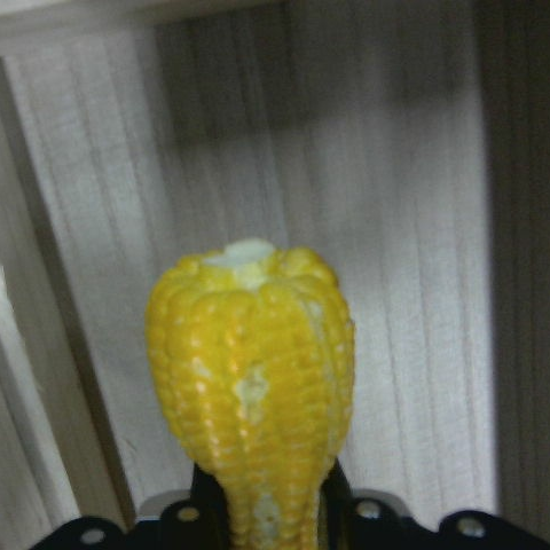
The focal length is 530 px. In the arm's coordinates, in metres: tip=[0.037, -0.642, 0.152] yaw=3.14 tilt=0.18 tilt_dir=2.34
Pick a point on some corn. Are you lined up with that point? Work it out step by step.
Corn: at (249, 325)
Going straight down, the gripper lands at: (262, 467)
Error right in the picture ≈ -0.009 m
Error up in the picture ≈ 0.056 m
Picture right, in the arm's axes = (cos(yaw), sin(yaw)) = (cos(3.14), sin(3.14)) = (-1.000, 0.002)
Picture up, in the arm's axes = (-sin(yaw), cos(yaw)) = (-0.002, -1.000)
Move = error right * picture right + error up * picture up = -0.009 * (-1.000, 0.002) + 0.056 * (-0.002, -1.000) = (0.009, -0.056) m
New position = tip + move = (0.037, -0.642) + (0.009, -0.056) = (0.046, -0.698) m
Distance to move = sqrt(0.009^2 + (-0.056)^2) = 0.057 m
Lined up (within 0.02 m)? 0.057 >= 0.02, so no
